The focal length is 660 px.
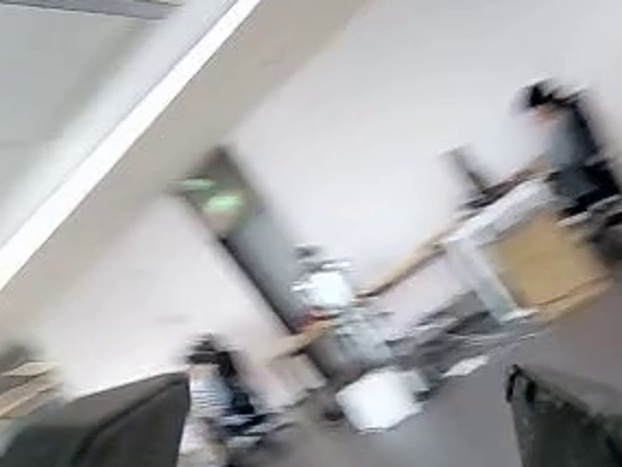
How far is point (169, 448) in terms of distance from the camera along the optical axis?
0.291 ft

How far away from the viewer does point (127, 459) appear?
0.076 metres

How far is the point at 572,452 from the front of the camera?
0.238 ft

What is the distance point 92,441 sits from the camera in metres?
0.071
